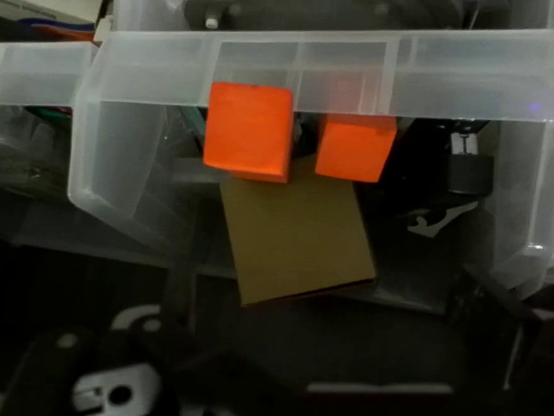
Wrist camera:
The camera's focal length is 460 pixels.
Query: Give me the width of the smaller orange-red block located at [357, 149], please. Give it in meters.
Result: about 0.037 m
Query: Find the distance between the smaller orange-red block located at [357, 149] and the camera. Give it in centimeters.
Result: about 25.2 cm
